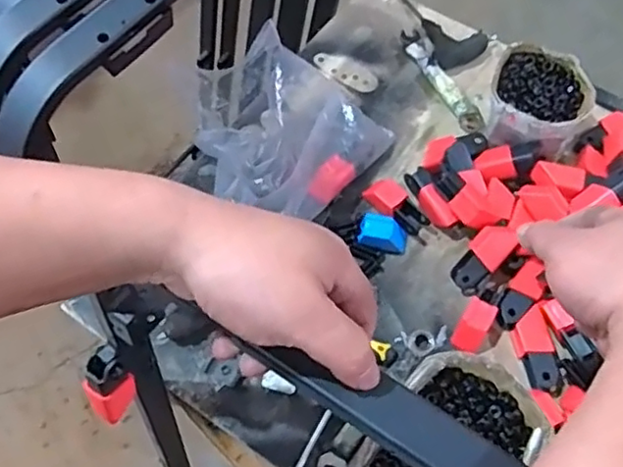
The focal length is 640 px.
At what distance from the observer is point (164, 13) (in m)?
0.52

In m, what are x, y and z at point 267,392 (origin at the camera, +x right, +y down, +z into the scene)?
(-0.045, 0.163, 0.653)

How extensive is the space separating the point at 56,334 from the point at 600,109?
4.080ft

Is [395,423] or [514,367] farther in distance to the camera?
[514,367]

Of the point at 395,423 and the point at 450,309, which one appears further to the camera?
the point at 450,309

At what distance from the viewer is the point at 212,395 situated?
0.65m

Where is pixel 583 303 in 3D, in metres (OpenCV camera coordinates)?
(0.157, 0.041, 0.365)

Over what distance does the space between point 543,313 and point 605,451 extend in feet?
1.38

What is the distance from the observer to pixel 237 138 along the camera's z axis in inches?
25.57

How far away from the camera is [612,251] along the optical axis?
0.36 m

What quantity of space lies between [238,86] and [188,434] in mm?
874

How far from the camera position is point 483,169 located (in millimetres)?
744

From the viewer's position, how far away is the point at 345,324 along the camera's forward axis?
1.000 feet

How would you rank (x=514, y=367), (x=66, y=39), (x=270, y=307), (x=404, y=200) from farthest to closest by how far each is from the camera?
1. (x=404, y=200)
2. (x=514, y=367)
3. (x=66, y=39)
4. (x=270, y=307)

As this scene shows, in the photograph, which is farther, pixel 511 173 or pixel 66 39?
pixel 511 173

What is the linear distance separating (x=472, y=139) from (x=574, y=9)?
64.62 inches

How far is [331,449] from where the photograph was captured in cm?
61.5

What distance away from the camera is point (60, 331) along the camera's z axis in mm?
1497

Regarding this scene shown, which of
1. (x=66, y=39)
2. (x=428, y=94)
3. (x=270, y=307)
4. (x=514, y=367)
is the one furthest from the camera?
(x=428, y=94)

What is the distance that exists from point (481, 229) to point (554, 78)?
8.93 inches

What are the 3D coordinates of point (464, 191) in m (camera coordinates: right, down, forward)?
(0.167, -0.046, 0.692)

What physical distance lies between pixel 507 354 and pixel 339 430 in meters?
0.20

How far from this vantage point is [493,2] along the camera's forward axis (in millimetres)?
2206
